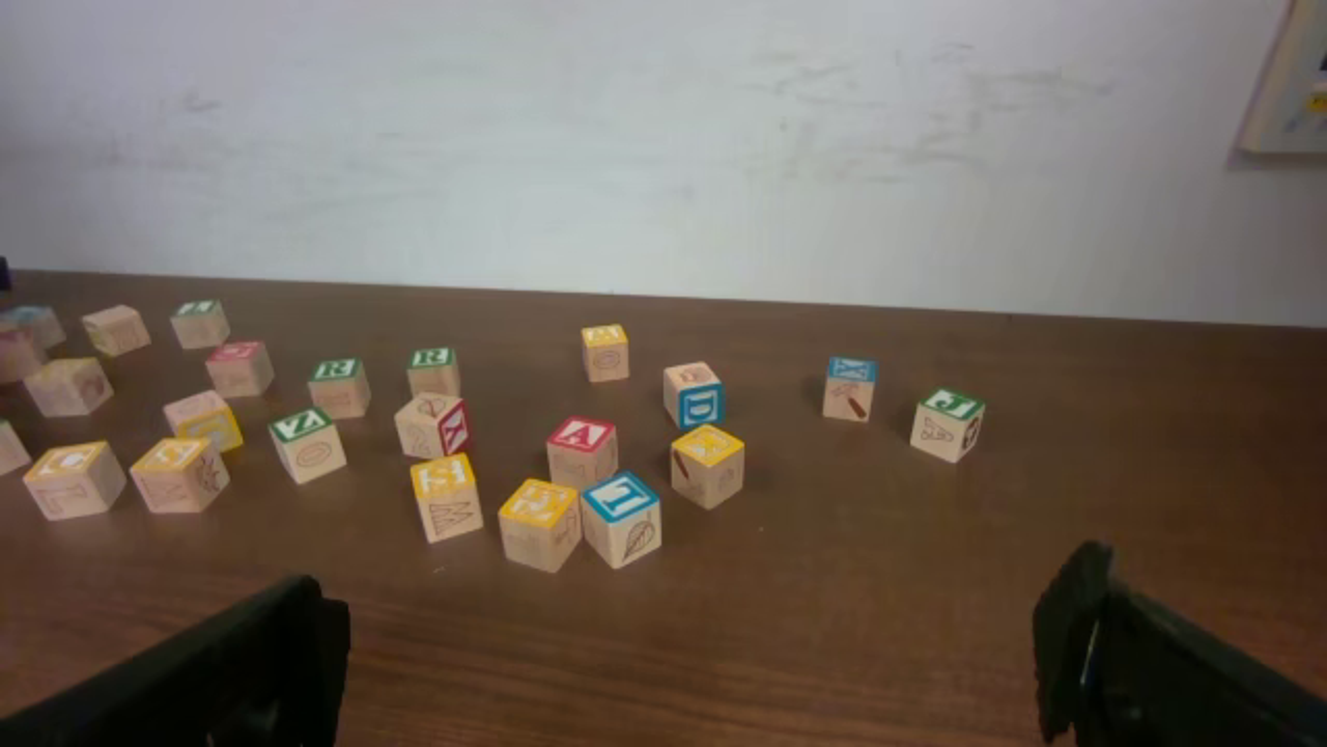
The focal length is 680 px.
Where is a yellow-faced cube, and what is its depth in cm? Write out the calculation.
Location: (181, 478)
Opposite edges: (163, 440), (198, 511)
Apparent size = √((198 − 163)² + (511 − 440)²) = 79 px
Physical size ≈ 4.7 cm
Depth = focal length × physical size ÷ apparent size = 680 × 4.7 ÷ 79 = 40.5 cm
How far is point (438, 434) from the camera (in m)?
0.41
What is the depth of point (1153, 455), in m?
0.41
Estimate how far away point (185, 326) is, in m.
0.56
